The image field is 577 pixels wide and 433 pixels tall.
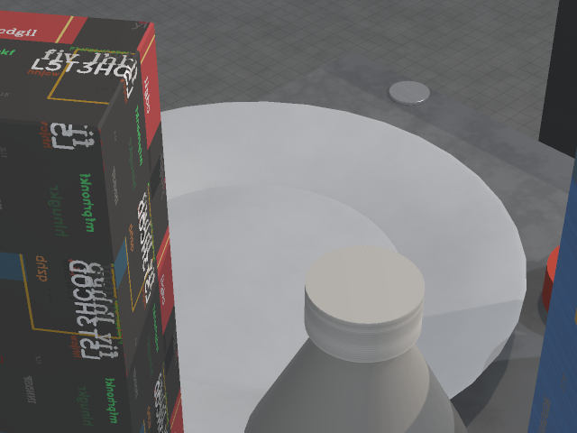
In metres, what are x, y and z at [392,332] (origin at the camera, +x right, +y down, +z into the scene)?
(0.025, 0.028, 0.299)

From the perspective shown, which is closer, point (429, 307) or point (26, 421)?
point (26, 421)

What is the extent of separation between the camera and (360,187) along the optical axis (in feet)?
2.151

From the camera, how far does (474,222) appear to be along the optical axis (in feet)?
2.025

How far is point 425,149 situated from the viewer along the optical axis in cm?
66.2

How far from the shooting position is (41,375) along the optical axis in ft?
1.239

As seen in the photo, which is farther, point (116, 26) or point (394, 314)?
point (116, 26)

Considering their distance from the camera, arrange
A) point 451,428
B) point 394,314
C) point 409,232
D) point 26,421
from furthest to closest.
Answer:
point 409,232 → point 26,421 → point 451,428 → point 394,314

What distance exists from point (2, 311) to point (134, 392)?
5.0cm

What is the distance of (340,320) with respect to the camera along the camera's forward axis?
0.297 m

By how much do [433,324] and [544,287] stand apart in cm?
6.3

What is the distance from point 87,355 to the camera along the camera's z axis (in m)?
0.369

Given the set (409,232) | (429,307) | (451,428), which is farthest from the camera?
(409,232)

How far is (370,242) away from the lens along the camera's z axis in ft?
2.049

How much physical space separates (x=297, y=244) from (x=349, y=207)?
0.041m

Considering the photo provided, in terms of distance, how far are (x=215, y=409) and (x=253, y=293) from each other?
0.084m

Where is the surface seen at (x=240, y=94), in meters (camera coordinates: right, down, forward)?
(-0.090, -0.229, 2.309)

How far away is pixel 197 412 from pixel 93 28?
213 millimetres

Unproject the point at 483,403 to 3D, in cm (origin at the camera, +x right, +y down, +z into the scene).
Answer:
(8.6, 8.2, 54.1)

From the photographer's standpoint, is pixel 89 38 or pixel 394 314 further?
pixel 89 38

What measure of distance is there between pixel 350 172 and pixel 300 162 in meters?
0.028

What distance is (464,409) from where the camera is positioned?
0.538 meters

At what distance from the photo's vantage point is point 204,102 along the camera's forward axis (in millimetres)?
2286
